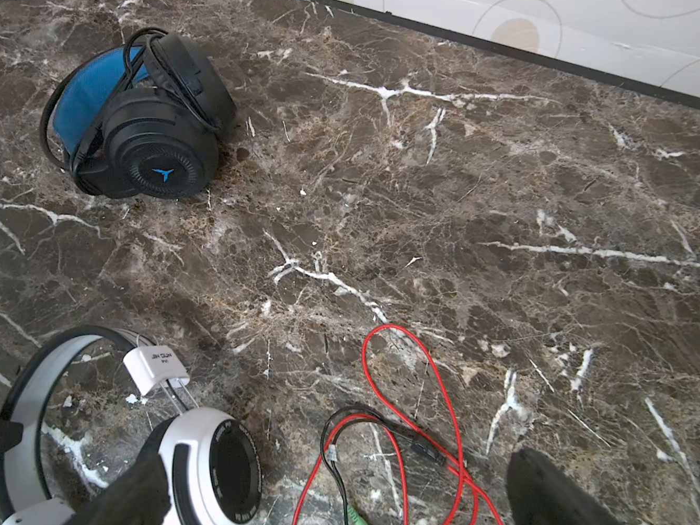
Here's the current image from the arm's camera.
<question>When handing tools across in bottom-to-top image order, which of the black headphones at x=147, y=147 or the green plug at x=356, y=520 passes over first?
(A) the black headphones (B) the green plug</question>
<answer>B</answer>
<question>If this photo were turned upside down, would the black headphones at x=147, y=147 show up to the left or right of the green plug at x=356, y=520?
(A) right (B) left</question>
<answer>A</answer>
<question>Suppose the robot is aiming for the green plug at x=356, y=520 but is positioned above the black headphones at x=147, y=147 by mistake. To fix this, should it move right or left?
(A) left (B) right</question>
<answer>B</answer>
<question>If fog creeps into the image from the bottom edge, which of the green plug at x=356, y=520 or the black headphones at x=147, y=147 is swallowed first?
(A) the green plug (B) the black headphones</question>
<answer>A</answer>
